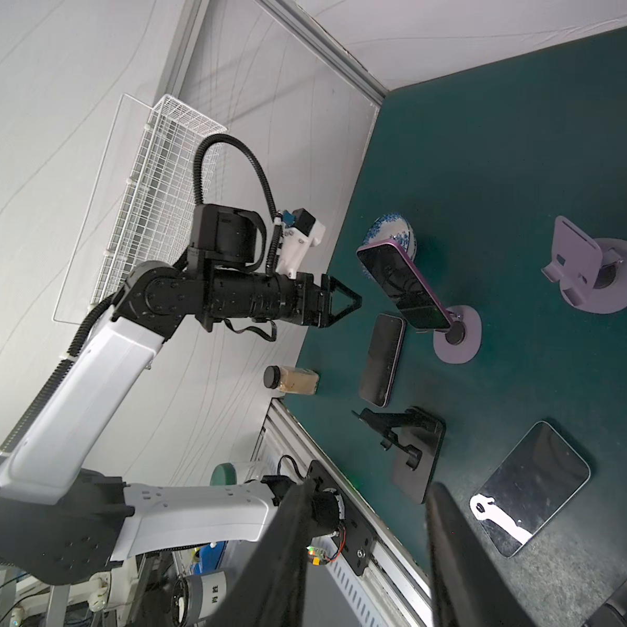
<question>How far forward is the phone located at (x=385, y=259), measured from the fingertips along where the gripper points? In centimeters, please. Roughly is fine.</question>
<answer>34 cm.</answer>
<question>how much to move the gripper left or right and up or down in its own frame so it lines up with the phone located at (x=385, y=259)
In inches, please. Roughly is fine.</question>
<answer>Right: 1 in / down: 2 in.</answer>
